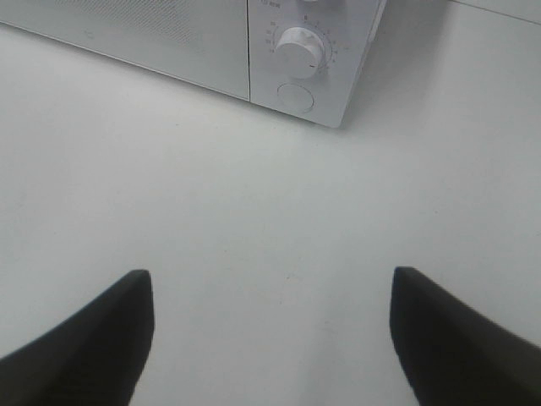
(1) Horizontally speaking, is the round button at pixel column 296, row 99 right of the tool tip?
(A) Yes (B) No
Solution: (A)
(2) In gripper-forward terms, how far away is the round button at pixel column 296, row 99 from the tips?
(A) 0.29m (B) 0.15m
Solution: (A)
